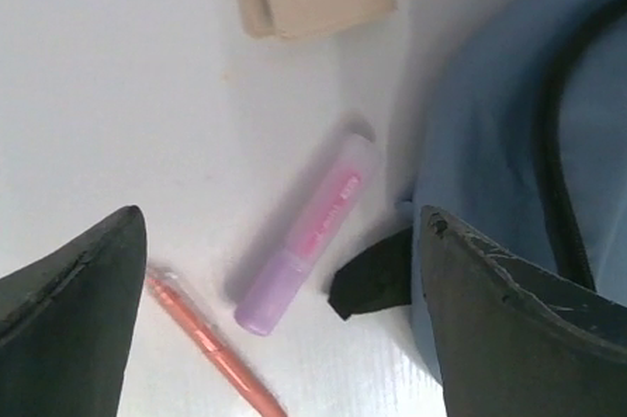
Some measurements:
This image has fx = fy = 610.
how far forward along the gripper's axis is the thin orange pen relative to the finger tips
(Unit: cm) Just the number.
5.3
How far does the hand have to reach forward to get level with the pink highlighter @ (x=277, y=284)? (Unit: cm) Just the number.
6.3
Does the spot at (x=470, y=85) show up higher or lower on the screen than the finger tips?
higher
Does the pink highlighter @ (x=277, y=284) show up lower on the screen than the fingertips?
yes
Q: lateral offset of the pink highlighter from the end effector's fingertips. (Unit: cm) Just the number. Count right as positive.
-0.3
